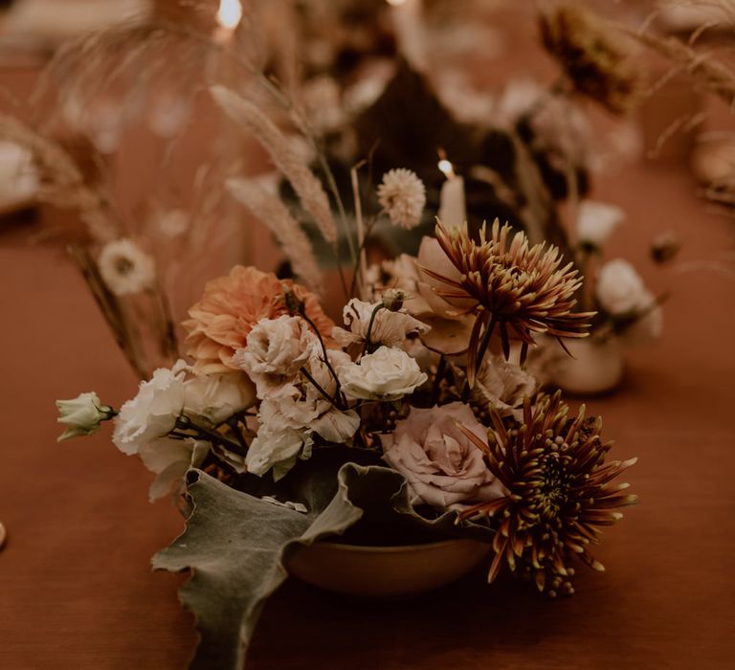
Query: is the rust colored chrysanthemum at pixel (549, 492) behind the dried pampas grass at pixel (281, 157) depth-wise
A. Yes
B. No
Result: B.
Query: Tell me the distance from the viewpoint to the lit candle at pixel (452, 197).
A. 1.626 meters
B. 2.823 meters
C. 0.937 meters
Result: C.
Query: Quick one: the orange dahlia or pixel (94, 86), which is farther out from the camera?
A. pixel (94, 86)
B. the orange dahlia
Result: A.
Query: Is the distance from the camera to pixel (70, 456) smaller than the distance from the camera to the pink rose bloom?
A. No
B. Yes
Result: A.
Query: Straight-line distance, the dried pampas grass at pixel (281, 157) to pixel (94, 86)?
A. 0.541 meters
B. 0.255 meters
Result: B.
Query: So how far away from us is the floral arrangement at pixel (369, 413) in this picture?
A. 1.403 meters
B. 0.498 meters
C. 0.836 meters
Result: C.
